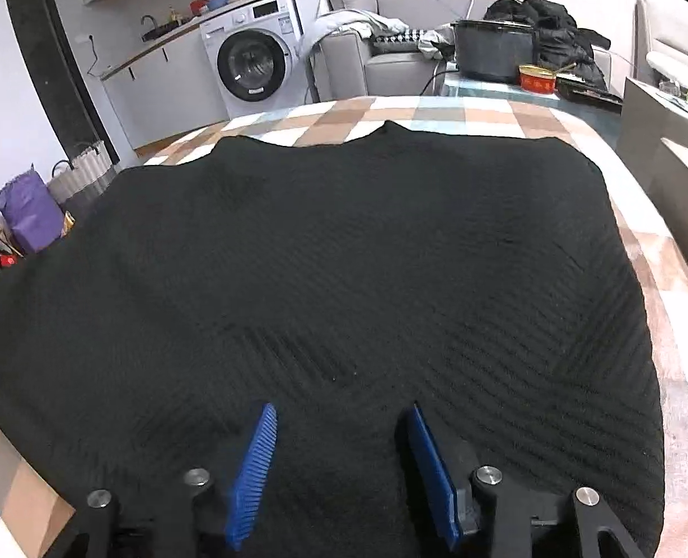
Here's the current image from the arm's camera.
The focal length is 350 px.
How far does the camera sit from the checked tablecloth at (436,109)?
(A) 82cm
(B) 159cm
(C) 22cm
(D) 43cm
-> D
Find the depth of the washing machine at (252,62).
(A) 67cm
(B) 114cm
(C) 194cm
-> C
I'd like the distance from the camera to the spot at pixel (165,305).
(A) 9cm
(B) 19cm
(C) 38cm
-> B
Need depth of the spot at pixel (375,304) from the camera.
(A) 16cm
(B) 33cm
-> A
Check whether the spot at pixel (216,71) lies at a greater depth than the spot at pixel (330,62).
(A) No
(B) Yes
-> B
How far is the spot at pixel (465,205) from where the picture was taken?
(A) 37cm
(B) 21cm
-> B
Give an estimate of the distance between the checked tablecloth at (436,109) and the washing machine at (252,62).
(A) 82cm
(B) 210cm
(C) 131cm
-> B
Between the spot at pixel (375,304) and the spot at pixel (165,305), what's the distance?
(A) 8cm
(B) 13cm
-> B
